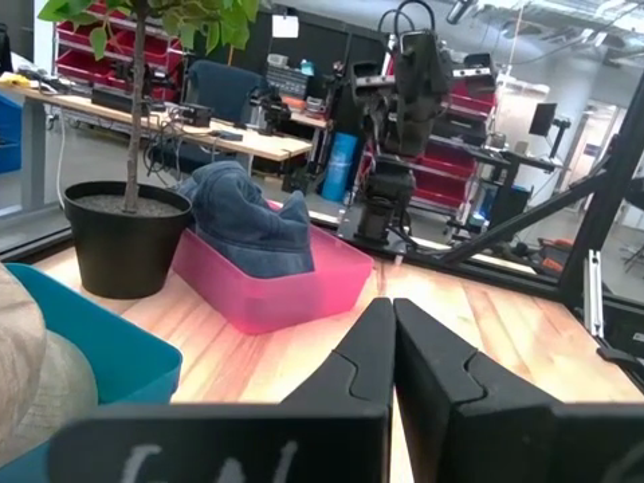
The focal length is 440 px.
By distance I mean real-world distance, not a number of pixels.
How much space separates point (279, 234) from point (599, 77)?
16.458ft

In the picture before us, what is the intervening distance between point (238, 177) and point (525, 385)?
475mm

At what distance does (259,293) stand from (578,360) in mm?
434

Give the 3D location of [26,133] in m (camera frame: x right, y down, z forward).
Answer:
(-1.706, -0.624, 2.623)

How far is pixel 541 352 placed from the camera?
21.71 inches

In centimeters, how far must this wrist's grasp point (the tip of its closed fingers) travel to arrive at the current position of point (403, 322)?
2.1

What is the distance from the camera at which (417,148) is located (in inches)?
25.55

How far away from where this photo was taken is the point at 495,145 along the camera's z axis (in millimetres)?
4305

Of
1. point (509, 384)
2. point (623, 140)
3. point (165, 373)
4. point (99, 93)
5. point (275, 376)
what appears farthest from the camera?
point (99, 93)

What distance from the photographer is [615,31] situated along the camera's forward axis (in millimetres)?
4163

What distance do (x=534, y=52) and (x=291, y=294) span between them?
497.4 centimetres

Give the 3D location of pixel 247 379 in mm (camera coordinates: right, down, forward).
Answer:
(-65, 121, 385)

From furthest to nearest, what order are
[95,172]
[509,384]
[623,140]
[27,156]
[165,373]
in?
[95,172] → [27,156] → [623,140] → [165,373] → [509,384]

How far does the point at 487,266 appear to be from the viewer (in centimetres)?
79.0

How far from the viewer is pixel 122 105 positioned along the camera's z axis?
228.7cm

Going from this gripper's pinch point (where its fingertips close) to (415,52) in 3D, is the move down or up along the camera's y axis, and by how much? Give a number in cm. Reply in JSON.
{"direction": "up", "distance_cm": 24.4}

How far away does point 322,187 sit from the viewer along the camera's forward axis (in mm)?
4485

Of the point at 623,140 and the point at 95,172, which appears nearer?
the point at 623,140

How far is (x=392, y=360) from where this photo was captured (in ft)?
0.237

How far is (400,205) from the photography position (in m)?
0.745

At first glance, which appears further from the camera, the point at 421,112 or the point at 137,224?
the point at 421,112

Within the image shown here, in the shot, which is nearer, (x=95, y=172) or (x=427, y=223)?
(x=95, y=172)

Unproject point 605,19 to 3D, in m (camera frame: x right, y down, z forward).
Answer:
(2.862, -2.245, 4.160)

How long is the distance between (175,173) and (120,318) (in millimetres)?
2505

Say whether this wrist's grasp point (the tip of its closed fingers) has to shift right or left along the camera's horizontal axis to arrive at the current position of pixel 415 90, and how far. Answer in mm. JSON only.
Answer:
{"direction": "right", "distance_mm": 98}

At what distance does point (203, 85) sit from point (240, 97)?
12.01 inches

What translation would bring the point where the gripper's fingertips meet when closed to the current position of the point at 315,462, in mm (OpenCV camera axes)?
(-19, -3, -74)
